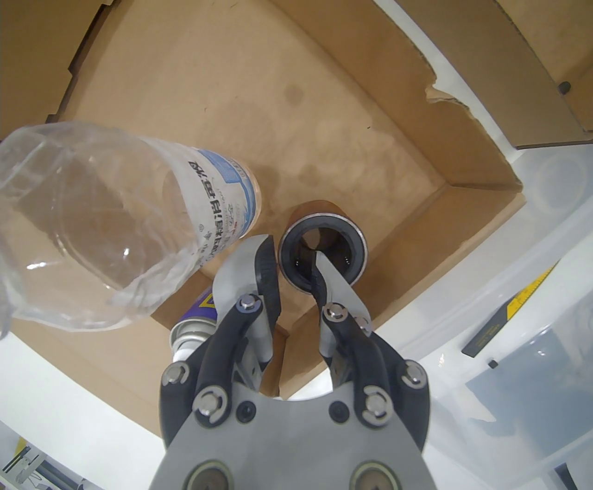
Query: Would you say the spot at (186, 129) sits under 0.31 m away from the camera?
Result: yes
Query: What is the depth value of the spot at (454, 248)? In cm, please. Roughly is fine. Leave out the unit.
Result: 13
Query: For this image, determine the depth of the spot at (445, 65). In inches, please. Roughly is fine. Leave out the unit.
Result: 6
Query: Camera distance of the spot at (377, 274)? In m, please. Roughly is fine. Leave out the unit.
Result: 0.17
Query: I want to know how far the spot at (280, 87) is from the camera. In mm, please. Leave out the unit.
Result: 158
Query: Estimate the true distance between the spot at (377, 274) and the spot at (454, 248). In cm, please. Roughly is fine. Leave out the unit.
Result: 6
